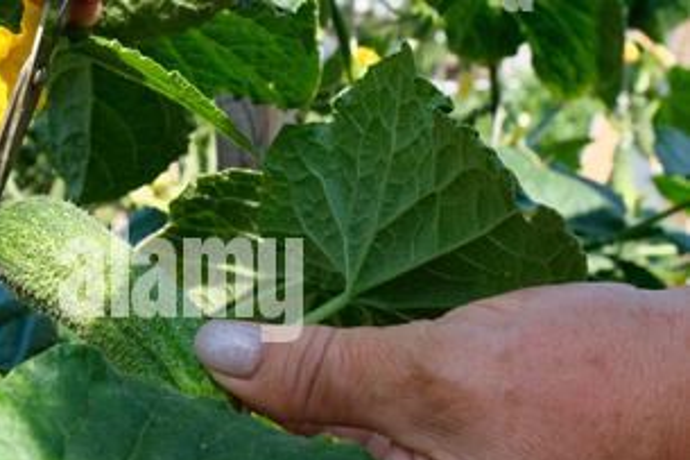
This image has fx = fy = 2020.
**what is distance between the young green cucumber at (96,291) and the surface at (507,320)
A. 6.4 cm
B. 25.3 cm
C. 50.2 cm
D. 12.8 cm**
D. 12.8 cm

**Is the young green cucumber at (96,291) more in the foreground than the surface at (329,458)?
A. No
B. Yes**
A. No

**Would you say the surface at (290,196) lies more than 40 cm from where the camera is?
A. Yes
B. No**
A. Yes

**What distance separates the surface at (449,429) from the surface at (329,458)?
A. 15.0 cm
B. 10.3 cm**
B. 10.3 cm

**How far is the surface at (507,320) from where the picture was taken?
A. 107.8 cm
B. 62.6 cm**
B. 62.6 cm

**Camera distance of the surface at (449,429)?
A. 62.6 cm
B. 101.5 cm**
A. 62.6 cm

